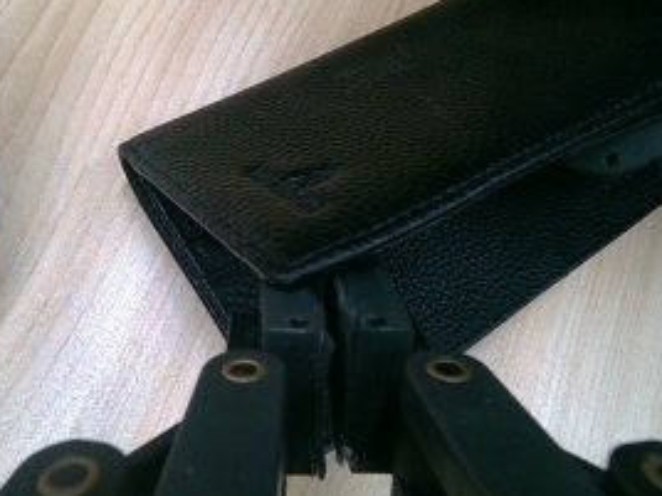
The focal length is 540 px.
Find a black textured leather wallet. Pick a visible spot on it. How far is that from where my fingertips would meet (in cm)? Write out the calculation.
Where the fingertips would meet: pixel (305, 289), depth ≈ 11.4 cm
Black textured leather wallet: pixel (460, 149), depth ≈ 9.7 cm
Forward = object depth - fingertip depth = 9.7 - 11.4 = -1.7 cm
Right of the fingertips ≈ 2.7 cm
Down from the fingertips ≈ -2.7 cm
Straight-line distance = √(forward² + right² + down²) = √((-1.7)² + 2.7² + (-2.7)²) = 4.2 cm
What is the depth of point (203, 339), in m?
0.15
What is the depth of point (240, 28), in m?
0.18
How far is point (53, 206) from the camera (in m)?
0.16
